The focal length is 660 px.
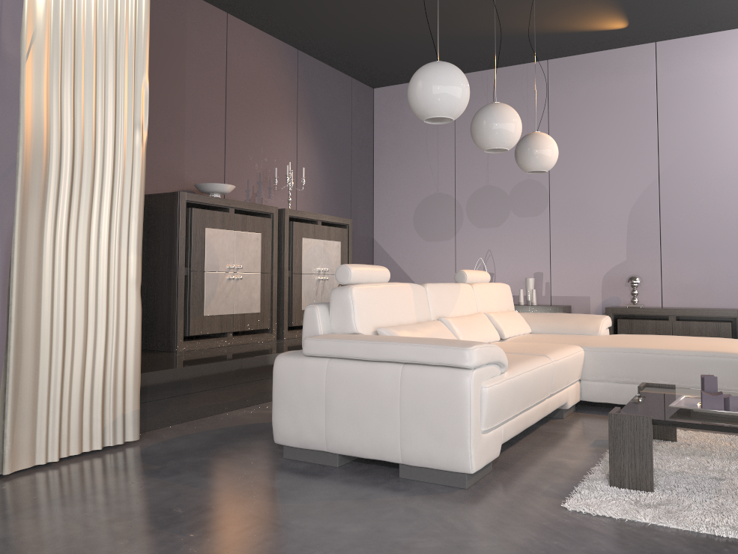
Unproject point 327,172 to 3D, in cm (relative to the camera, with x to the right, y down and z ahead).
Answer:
(-43, -107, 671)

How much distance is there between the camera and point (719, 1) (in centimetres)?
517

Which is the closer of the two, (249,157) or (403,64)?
(249,157)

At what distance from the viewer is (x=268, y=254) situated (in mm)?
5242

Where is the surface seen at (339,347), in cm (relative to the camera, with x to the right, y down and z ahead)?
(-12, 29, 276)

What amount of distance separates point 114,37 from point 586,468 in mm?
2828

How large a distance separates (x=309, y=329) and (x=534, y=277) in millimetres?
4061

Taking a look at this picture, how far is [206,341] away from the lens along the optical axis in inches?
184

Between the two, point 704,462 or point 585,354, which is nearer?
point 704,462

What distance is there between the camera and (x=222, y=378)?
3.93 meters

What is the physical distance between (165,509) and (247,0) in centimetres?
415

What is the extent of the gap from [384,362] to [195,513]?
893 millimetres

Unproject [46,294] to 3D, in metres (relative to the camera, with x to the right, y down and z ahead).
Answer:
(-1.35, 0.07, 2.77)

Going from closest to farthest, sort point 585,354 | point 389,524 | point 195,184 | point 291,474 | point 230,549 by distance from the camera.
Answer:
point 230,549 < point 389,524 < point 291,474 < point 585,354 < point 195,184

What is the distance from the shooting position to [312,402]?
282 centimetres

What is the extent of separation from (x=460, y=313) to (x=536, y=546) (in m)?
2.16

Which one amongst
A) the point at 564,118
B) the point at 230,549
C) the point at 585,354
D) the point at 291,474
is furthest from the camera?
the point at 564,118

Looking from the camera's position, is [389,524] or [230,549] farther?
[389,524]

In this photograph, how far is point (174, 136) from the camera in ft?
16.1

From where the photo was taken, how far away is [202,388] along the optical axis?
3.78 m

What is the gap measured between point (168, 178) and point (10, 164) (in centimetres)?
242

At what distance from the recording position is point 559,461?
2.91 meters

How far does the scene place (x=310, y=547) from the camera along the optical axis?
196cm
